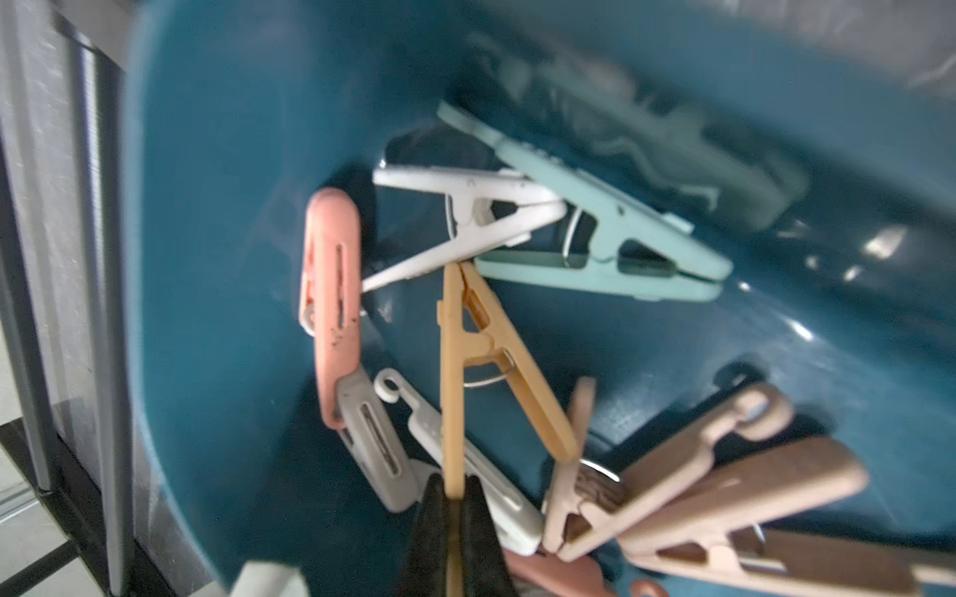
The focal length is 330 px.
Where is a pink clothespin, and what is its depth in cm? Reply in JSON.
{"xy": [330, 293], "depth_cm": 10.8}
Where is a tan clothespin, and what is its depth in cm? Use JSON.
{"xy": [609, 504], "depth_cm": 9.8}
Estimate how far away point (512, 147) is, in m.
0.083
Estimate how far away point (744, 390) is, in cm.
8.3
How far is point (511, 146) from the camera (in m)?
0.083
